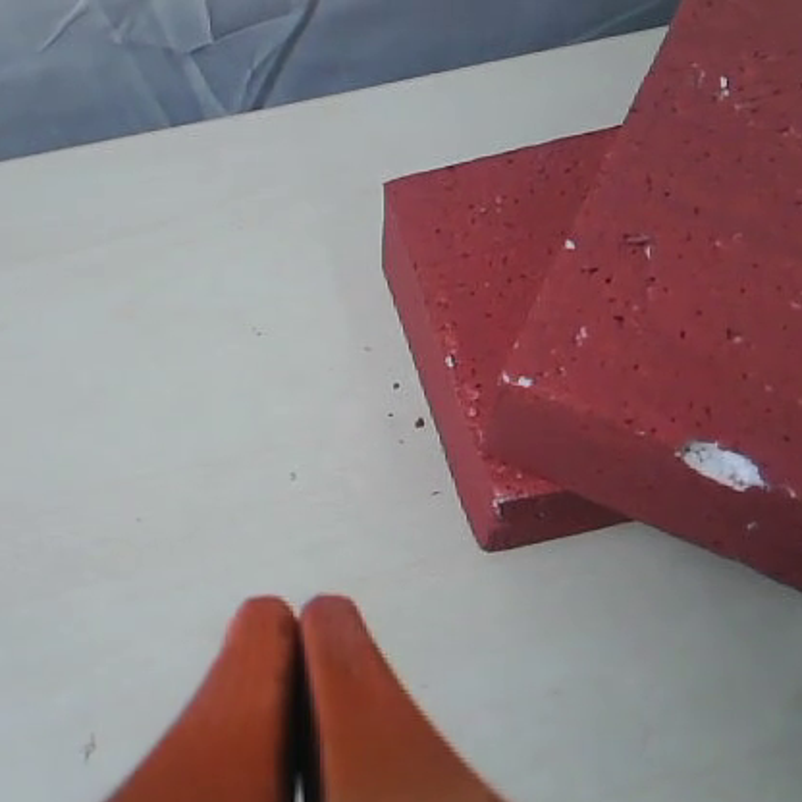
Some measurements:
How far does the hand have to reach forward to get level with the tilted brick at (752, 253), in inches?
Roughly 5.3 inches

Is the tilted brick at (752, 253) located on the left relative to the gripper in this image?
Nope

